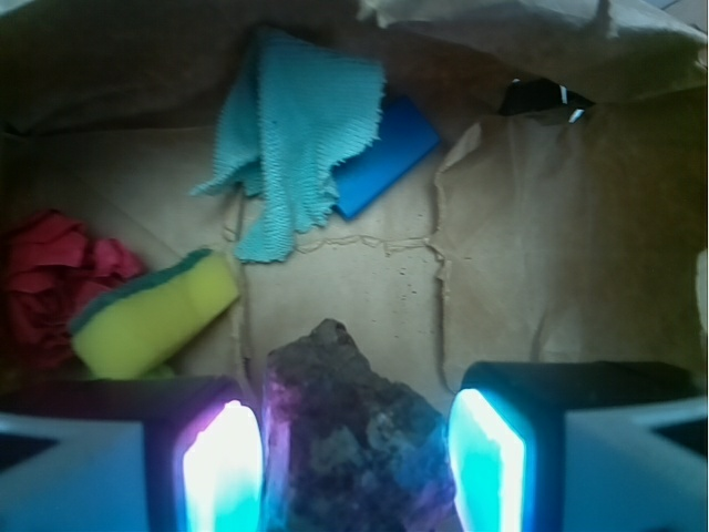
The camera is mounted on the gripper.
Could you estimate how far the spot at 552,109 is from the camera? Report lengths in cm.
18.3 centimeters

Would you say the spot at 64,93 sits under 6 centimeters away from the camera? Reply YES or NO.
NO

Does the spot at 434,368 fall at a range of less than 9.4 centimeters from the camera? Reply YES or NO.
NO

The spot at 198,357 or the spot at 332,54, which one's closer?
the spot at 332,54

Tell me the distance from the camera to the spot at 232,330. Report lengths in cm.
17.1 centimeters

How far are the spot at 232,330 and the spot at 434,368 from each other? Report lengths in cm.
10.7 centimeters

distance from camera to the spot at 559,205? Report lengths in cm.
19.4 centimeters

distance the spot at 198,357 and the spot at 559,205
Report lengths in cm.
20.3 centimeters

